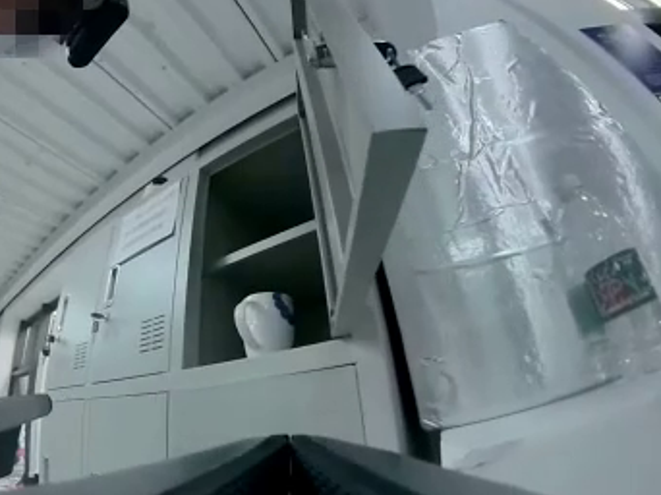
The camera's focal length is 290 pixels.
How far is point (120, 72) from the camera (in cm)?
117.1
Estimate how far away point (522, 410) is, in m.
0.254
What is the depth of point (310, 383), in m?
0.314
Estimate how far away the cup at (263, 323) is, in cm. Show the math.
Actual span ≈ 7.6 cm
Opposite edges: (237, 326), (292, 321)
Apparent span = sqrt((292 - 237)^2 + (326 - 321)^2) = 55 px
Depth = focal length * actual span / apparent span = 290 * 7.6 / 55 = 40.1 cm
